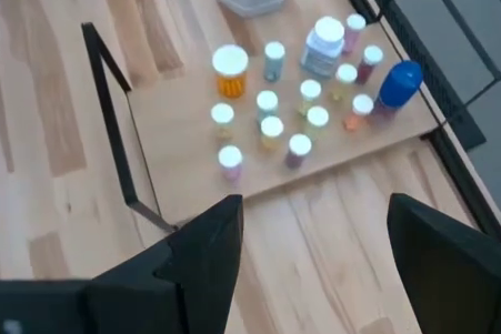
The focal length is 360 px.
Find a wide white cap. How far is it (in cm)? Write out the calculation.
Pixel: (230, 58)
Endpoints: (212, 60), (248, 60)
Size in pixels = 248 - 212 = 36 px
Real size ~ 4.4 cm
Distance from the camera = focal length * real size / size in pixels = 360 * 4.4 / 36 = 44.0 cm
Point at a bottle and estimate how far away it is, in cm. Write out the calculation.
Pixel: (324, 40)
Endpoints: (313, 74), (334, 17)
Size in pixels = sqrt((334 - 313)**2 + (74 - 17)**2) = 61 px
Real size ~ 8.4 cm
Distance from the camera = focal length * real size / size in pixels = 360 * 8.4 / 61 = 49.6 cm
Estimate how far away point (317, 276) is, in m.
0.474
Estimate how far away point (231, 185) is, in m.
0.462
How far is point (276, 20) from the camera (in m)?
0.621
